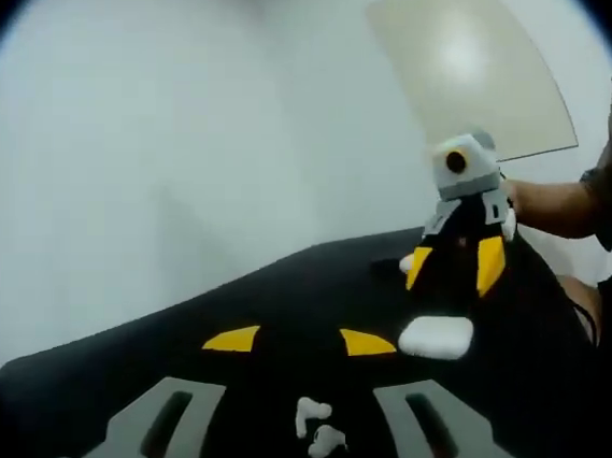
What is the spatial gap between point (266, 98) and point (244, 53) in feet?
0.873

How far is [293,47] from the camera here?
2.695ft

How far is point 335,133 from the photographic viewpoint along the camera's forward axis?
82.0cm

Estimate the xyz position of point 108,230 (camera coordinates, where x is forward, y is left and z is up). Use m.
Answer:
(0.376, 0.454, -0.006)

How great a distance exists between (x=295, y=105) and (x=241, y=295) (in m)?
0.814

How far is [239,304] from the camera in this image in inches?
15.11

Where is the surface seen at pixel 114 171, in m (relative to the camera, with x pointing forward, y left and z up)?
(0.395, 0.466, 0.139)

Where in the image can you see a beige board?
(467, 68)

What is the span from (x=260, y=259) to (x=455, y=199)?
0.617 meters

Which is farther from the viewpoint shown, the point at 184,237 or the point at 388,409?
the point at 184,237

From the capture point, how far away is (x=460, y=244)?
0.649ft

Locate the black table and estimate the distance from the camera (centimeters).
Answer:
(165, 347), 24.0 centimeters

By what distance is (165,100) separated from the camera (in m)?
0.504

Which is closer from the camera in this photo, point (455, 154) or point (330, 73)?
point (455, 154)

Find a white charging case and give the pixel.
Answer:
(437, 337)

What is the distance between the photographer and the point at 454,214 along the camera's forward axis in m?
0.203

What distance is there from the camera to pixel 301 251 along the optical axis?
875mm

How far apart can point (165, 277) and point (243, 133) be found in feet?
1.773

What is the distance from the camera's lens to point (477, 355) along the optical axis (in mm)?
107

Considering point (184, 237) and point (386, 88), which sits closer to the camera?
point (184, 237)
